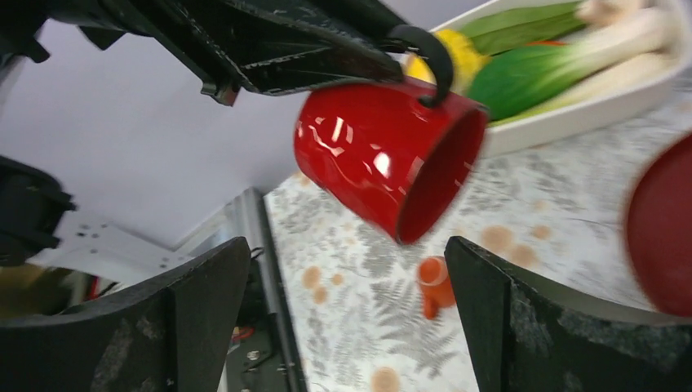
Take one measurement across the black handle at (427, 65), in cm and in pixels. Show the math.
Actual size ≈ 3.8 cm
Edge pixels: (407, 24), (444, 98)
Apparent size = √((444 − 407)² + (98 − 24)²) = 83 px
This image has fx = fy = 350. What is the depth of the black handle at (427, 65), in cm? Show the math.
Depth = focal length × actual size ÷ apparent size = 350 × 3.8 ÷ 83 = 16.0 cm
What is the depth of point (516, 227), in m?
0.461
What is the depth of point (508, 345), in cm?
9.2
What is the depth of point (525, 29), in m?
0.552
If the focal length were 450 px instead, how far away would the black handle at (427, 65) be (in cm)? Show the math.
Depth = focal length × actual size ÷ apparent size = 450 × 3.8 ÷ 83 = 20.6 cm
